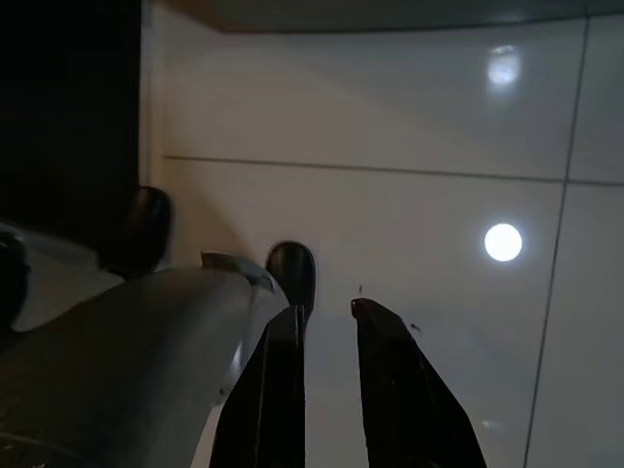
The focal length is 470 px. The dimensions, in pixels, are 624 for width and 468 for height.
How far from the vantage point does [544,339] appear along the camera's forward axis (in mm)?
596

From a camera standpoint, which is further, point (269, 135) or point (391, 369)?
point (269, 135)

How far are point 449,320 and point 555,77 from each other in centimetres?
31.8

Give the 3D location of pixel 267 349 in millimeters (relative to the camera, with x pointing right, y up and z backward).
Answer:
(-8, -21, -87)

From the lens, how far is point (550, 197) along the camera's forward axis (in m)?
0.58

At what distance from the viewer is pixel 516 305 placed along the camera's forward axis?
59.5 centimetres

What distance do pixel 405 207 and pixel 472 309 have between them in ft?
0.50

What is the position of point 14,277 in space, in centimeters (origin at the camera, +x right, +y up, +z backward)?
(-21.7, -3.2, -33.4)

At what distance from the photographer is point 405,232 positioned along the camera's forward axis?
60.4 cm

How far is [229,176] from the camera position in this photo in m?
0.63

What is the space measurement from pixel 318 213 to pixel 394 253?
10.9 cm

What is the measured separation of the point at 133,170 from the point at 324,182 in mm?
267

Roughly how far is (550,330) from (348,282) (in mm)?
253

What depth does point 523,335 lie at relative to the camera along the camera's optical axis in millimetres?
598

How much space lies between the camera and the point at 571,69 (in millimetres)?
567

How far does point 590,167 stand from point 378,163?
24.9 centimetres

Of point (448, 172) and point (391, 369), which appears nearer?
point (391, 369)

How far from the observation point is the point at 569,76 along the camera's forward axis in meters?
0.57

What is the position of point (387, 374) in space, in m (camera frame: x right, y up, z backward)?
(0.013, -0.025, -0.083)

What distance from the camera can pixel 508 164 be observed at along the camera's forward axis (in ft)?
1.92
